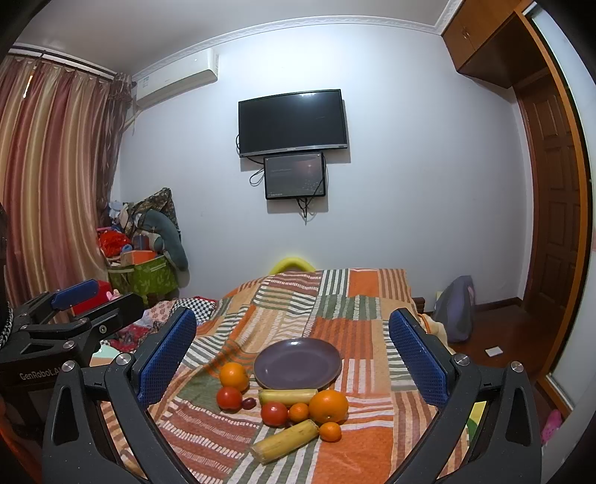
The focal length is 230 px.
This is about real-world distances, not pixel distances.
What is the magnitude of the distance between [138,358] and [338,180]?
1.513 meters

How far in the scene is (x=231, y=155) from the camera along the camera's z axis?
5.044 feet

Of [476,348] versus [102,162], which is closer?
[476,348]

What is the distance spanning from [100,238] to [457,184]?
9.117 feet

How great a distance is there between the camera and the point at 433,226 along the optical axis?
4.580ft

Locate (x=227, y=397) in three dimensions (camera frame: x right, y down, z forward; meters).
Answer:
(-0.114, 0.268, 0.335)

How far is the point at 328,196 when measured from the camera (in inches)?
58.49

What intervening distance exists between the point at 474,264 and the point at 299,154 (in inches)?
61.23

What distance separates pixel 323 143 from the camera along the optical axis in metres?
1.353

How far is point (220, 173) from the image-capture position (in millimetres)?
1575

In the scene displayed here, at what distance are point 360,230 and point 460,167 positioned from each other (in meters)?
0.928

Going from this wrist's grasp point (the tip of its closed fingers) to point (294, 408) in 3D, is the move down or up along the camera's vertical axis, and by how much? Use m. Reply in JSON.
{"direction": "down", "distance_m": 0.227}

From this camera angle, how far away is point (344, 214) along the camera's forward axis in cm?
149.0

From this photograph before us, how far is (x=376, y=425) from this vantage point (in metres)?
0.261

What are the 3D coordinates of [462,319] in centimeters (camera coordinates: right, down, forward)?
(109.6, 46.5, 112.5)

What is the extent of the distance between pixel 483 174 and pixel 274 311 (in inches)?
70.22

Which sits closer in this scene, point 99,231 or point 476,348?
point 476,348

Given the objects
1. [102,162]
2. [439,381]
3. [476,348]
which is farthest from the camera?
[102,162]

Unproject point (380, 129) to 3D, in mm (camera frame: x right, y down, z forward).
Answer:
(600, -798, 1336)

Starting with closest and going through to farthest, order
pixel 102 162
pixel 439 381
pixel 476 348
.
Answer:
1. pixel 439 381
2. pixel 476 348
3. pixel 102 162

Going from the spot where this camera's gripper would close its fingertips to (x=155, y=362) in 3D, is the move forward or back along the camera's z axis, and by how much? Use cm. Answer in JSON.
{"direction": "back", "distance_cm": 5.9}

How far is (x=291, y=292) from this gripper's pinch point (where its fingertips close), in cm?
65.6

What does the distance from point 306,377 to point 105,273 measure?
173.4 cm

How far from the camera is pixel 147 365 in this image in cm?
6.6

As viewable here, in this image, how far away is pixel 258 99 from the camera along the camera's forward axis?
4.445ft

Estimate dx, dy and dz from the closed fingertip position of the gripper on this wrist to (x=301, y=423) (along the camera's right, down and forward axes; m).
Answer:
(0.013, 0.232, 0.144)
